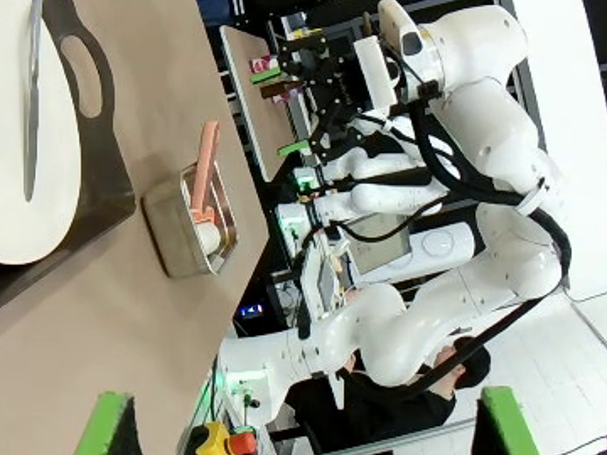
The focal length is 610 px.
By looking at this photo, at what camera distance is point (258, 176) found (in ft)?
7.29

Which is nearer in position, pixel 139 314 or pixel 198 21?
pixel 139 314

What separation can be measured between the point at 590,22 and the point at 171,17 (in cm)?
421.9

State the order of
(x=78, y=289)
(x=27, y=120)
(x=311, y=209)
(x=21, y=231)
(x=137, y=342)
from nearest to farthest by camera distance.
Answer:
1. (x=21, y=231)
2. (x=27, y=120)
3. (x=78, y=289)
4. (x=137, y=342)
5. (x=311, y=209)

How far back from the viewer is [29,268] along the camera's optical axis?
396 mm

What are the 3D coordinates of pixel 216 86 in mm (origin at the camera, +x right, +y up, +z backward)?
(-176, 286, -1214)

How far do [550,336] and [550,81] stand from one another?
76.33 inches

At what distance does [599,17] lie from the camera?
418.5cm

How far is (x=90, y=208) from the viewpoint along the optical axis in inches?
20.82

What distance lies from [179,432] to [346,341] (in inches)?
25.06

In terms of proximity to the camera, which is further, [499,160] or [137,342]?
[499,160]

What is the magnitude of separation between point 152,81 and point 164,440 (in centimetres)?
49.0

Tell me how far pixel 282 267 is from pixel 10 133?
6.333 feet

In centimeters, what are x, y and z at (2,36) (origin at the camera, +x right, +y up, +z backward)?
(-23.1, 14.8, -41.8)

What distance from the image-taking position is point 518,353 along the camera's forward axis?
13.875ft

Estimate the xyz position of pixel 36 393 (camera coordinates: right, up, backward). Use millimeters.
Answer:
(-184, -114, -385)

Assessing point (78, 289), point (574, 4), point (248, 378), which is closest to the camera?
point (78, 289)

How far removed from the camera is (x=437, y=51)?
713 mm

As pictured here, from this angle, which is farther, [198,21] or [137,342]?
[198,21]

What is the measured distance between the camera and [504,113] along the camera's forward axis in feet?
2.33

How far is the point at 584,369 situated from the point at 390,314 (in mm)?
3172

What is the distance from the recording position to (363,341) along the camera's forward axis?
3.843 ft

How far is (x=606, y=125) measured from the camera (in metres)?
4.42
